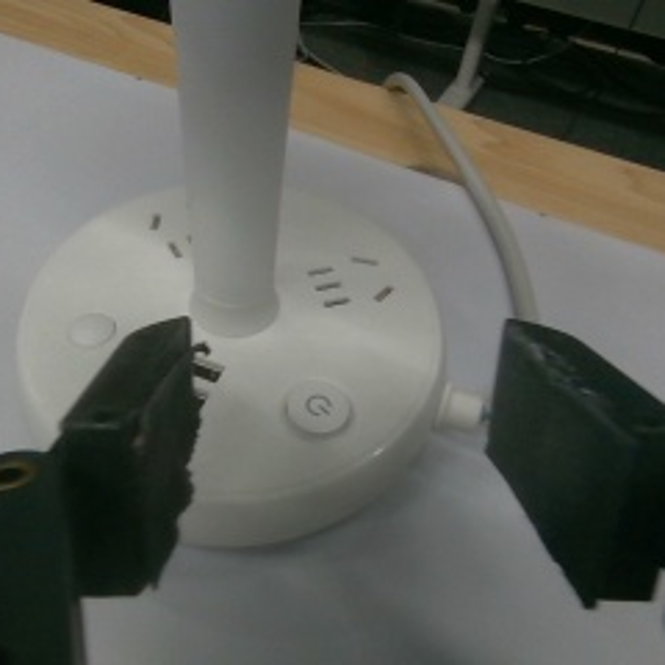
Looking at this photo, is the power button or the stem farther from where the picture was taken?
The power button.
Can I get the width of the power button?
1.5 centimetres.
